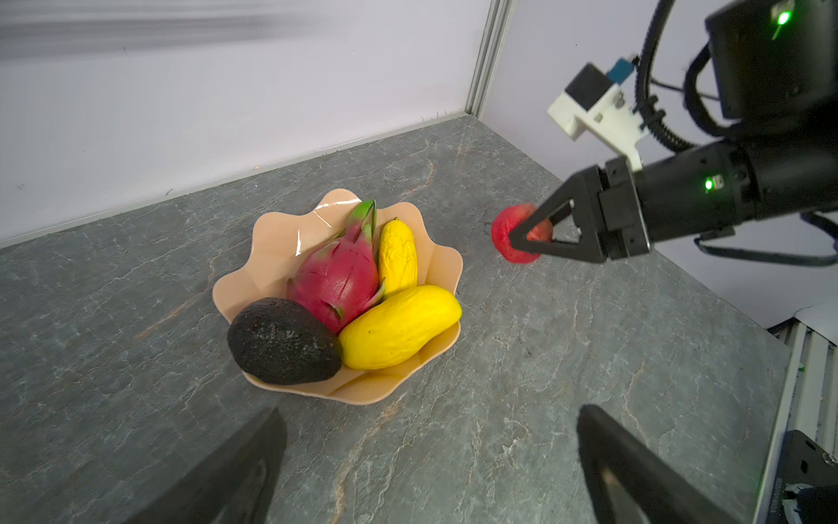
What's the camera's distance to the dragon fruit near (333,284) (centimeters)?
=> ~28.4 centimeters.
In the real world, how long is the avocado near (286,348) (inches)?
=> ~3.3 inches.
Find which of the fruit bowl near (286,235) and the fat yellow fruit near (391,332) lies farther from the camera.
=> The fruit bowl.
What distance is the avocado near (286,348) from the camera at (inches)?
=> ~8.9 inches.
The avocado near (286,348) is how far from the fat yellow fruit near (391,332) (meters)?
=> ~0.087 meters.
